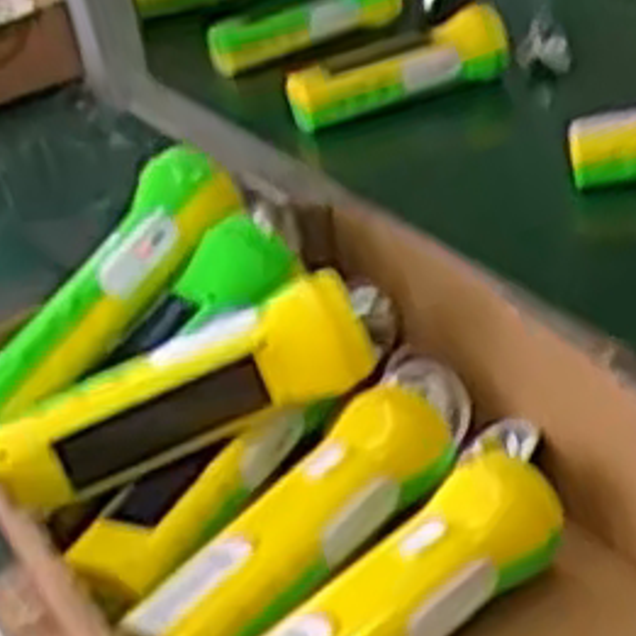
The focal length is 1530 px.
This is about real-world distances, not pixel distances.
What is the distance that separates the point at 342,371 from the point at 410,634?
0.497 ft

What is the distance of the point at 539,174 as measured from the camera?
1.21 m

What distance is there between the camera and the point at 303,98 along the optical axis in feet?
3.75

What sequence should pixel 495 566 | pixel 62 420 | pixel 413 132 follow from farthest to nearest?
pixel 413 132 → pixel 62 420 → pixel 495 566

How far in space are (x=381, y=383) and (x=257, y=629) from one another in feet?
0.51

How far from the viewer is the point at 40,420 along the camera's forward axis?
0.64 metres

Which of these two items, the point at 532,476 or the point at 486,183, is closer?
the point at 532,476

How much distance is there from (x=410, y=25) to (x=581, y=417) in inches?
26.03

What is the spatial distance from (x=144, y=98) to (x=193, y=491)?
62.5 cm

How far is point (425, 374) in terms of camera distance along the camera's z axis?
2.233 ft

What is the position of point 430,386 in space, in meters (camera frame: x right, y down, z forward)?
(0.050, 0.030, 0.679)

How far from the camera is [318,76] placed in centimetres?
112.8

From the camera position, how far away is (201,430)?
66.6cm

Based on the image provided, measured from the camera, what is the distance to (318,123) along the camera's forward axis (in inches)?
45.59

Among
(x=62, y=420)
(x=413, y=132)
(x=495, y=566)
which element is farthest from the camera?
(x=413, y=132)

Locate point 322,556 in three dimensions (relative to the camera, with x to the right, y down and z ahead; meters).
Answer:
(0.002, 0.094, 0.601)

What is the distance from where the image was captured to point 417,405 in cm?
65.6

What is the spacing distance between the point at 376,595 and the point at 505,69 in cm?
66.8

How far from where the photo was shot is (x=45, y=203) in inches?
43.34

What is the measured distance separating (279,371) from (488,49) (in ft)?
1.82

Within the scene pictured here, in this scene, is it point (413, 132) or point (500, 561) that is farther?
point (413, 132)

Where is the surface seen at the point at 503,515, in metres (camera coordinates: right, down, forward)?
(0.071, 0.075, 0.579)

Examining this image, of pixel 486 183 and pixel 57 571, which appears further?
pixel 486 183
